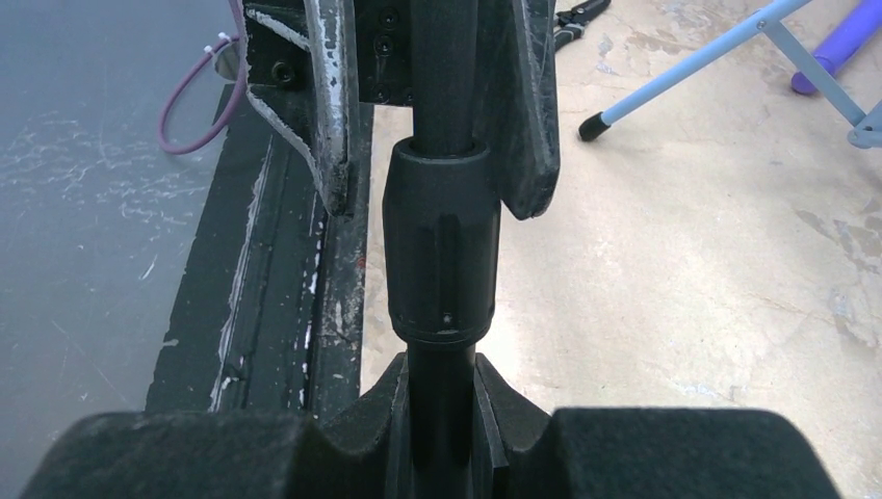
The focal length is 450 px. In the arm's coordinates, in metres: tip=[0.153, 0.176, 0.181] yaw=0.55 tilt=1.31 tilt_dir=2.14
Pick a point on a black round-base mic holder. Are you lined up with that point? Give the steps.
Black round-base mic holder: pixel (442, 250)
Spot straight below the gripper: (441, 366)
Offset right in the picture ≈ 0.004 m
Offset up in the picture ≈ 0.001 m
Picture right, in the arm's axes = (cos(yaw), sin(yaw)) = (cos(0.55), sin(0.55)) = (0.853, 0.523)
Picture up, in the arm's axes = (-sin(yaw), cos(yaw)) = (-0.523, 0.853)
Move = offset right × picture right + offset up × picture up = 0.004 × (0.853, 0.523) + 0.001 × (-0.523, 0.853) = (0.003, 0.003) m
New position = tip + move = (0.153, 0.176) + (0.003, 0.003) = (0.156, 0.179) m
Distance to move = √(0.003² + 0.003²) = 0.004 m
Lined up (within 0.02 m)? 0.004 < 0.02, so yes
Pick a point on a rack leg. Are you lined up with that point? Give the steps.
Rack leg: pixel (707, 57)
Spot straight below the gripper: (441, 366)
Offset right in the picture ≈ 0.197 m
Offset up in the picture ≈ 0.256 m
Picture right, in the arm's axes = (cos(yaw), sin(yaw)) = (cos(0.55), sin(0.55)) = (0.853, 0.523)
Picture up, in the arm's axes = (-sin(yaw), cos(yaw)) = (-0.523, 0.853)
Move = offset right × picture right + offset up × picture up = 0.197 × (0.853, 0.523) + 0.256 × (-0.523, 0.853) = (0.034, 0.321) m
New position = tip + move = (0.153, 0.176) + (0.034, 0.321) = (0.187, 0.497) m
Distance to move = √(0.034² + 0.321²) = 0.323 m
Lined up (within 0.02 m)? 0.323 ≥ 0.02, so no
